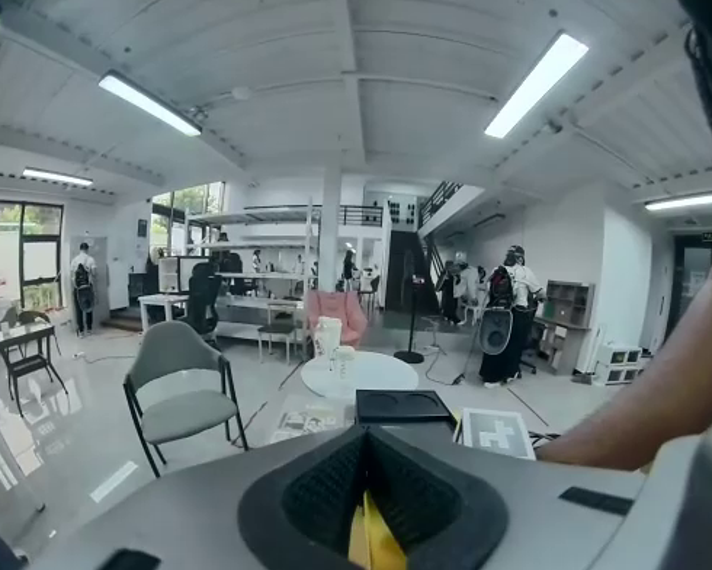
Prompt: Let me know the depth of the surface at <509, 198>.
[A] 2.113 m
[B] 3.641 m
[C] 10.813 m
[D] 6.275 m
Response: [B]

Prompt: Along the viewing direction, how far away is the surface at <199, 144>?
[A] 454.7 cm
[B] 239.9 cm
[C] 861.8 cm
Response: [B]

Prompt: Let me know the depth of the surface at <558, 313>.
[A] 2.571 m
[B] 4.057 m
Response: [A]

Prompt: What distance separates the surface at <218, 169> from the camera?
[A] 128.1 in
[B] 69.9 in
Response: [A]

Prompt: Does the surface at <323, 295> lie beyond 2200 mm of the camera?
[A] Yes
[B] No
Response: [A]

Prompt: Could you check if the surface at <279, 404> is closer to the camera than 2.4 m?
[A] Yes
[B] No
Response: [A]

